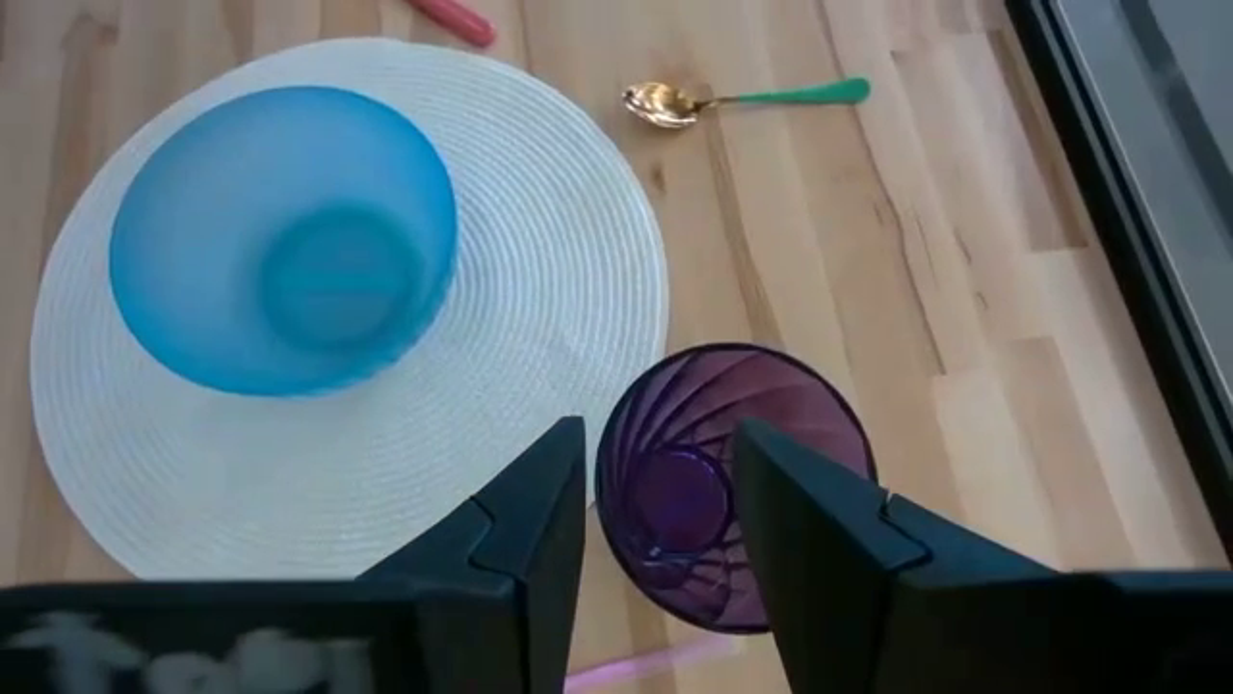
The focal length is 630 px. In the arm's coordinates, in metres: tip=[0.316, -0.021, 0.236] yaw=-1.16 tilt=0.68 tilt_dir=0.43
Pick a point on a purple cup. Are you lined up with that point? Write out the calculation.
Purple cup: at (721, 384)
Spot straight below the gripper: (652, 498)
Error right in the picture ≈ 0.024 m
Error up in the picture ≈ 0.038 m
Picture right, in the arm's axes = (cos(yaw), sin(yaw)) = (cos(-1.16), sin(-1.16)) = (0.399, -0.917)
Picture up, in the arm's axes = (-sin(yaw), cos(yaw)) = (0.917, 0.399)
Move = error right × picture right + error up × picture up = 0.024 × (0.399, -0.917) + 0.038 × (0.917, 0.399) = (0.044, -0.007) m
Target = tip + move = (0.316, -0.021) + (0.044, -0.007) = (0.360, -0.028) m
Length of the move = √(0.044² + (-0.007)²) = 0.045 m
Lined up (within 0.02 m)? 0.045 ≥ 0.02, so no
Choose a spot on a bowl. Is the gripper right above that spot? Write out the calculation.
Bowl: at (280, 261)
Spot straight below the gripper: (652, 498)
Error right in the picture ≈ -0.215 m
Error up in the picture ≈ 0.150 m
Picture right, in the arm's axes = (cos(yaw), sin(yaw)) = (cos(-1.16), sin(-1.16)) = (0.399, -0.917)
Picture up, in the arm's axes = (-sin(yaw), cos(yaw)) = (0.917, 0.399)
Move = error right × picture right + error up × picture up = -0.215 × (0.399, -0.917) + 0.150 × (0.917, 0.399) = (0.052, 0.257) m
Target = tip + move = (0.316, -0.021) + (0.052, 0.257) = (0.368, 0.236) m
Length of the move = √(0.052² + 0.257²) = 0.262 m
Lined up (within 0.02 m)? 0.262 ≥ 0.02, so no
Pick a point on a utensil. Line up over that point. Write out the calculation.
Utensil: at (657, 103)
Spot straight below the gripper: (652, 498)
Error right in the picture ≈ 0.014 m
Error up in the picture ≈ 0.260 m
Picture right, in the arm's axes = (cos(yaw), sin(yaw)) = (cos(-1.16), sin(-1.16)) = (0.399, -0.917)
Picture up, in the arm's axes = (-sin(yaw), cos(yaw)) = (0.917, 0.399)
Move = error right × picture right + error up × picture up = 0.014 × (0.399, -0.917) + 0.260 × (0.917, 0.399) = (0.244, 0.091) m
Target = tip + move = (0.316, -0.021) + (0.244, 0.091) = (0.560, 0.070) m
Length of the move = √(0.244² + 0.091²) = 0.260 m
Lined up already (within 0.02 m)? 0.260 ≥ 0.02, so no
